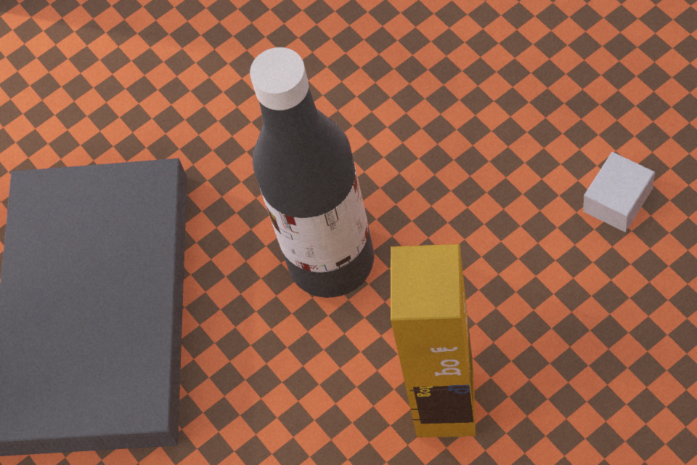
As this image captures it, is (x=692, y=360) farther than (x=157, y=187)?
No

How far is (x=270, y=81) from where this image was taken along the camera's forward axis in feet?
2.65

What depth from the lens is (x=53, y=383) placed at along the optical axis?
96.4 centimetres

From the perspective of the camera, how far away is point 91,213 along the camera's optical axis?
3.347 feet

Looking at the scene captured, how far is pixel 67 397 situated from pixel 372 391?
197mm

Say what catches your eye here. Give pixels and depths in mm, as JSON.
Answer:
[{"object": "box", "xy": [92, 307], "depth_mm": 986}]

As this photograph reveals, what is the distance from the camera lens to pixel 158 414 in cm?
94.6

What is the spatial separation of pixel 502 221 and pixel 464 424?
157 mm

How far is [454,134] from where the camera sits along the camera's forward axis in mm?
1048

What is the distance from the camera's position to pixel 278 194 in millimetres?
881

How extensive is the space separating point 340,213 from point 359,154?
14.7 cm

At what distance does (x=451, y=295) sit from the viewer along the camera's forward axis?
2.581 feet

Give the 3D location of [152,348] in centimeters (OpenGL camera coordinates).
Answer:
(-12.8, -7.6, -96.8)

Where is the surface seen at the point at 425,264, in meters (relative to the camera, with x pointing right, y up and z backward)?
(0.041, -0.017, -0.797)

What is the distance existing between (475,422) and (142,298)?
234mm

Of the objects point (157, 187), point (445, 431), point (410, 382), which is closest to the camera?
point (410, 382)

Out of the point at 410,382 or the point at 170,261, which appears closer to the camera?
the point at 410,382

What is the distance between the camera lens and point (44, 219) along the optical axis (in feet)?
3.35
